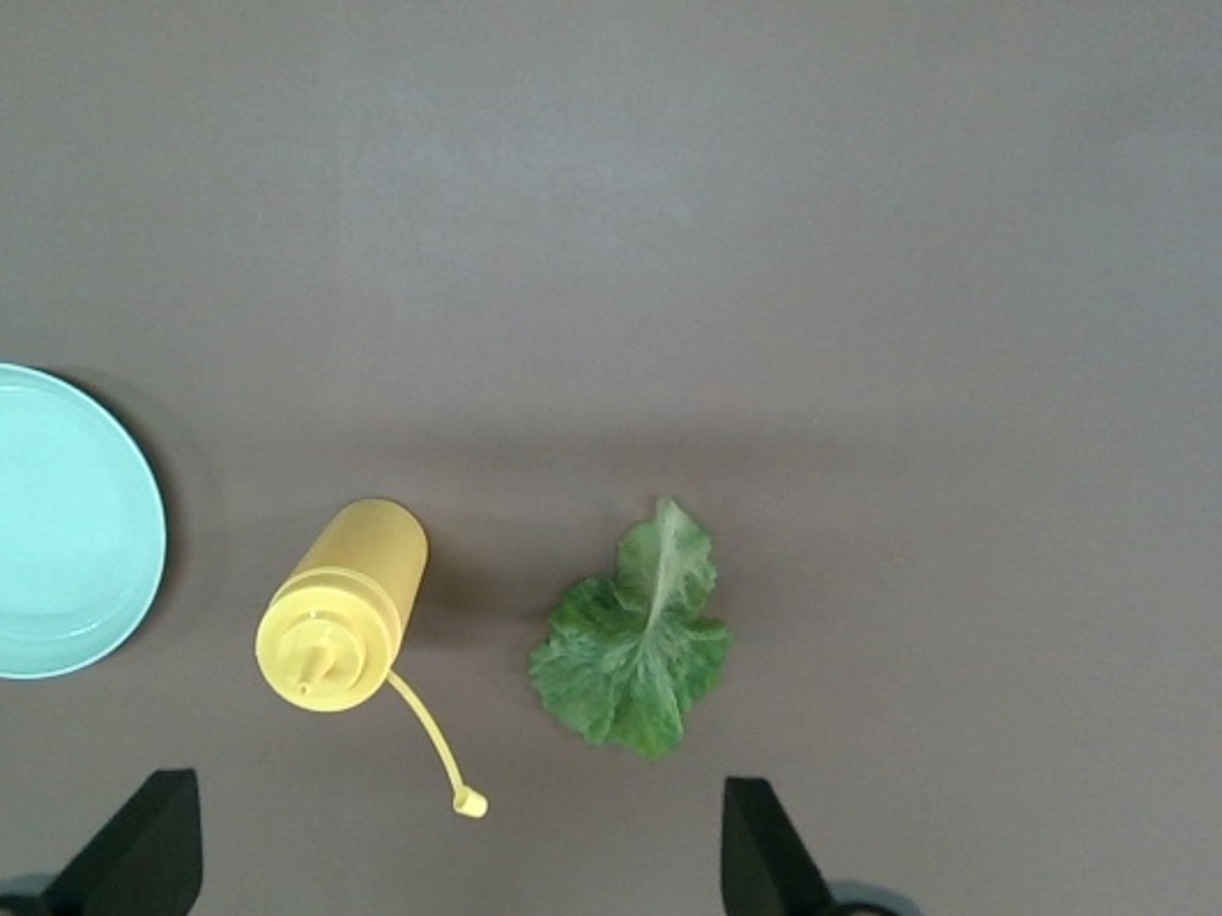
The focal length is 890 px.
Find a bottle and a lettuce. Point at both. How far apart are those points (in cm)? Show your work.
Bottle: at (330, 631), depth ~ 39.1 cm
Lettuce: at (631, 654), depth ~ 56.0 cm
Difference across the image ~ 15.8 cm
Depth difference = 56.0 - 39.1 = 16.9 cm
Straight-line distance = sqrt(difference across the image**2 + depth difference**2) = sqrt(15.8**2 + 16.9**2) = 23.1 cm
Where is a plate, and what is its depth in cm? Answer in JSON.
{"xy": [3, 512], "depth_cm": 55.5}
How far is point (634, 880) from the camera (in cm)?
61.2
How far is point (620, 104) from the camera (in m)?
0.50
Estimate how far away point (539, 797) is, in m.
0.60
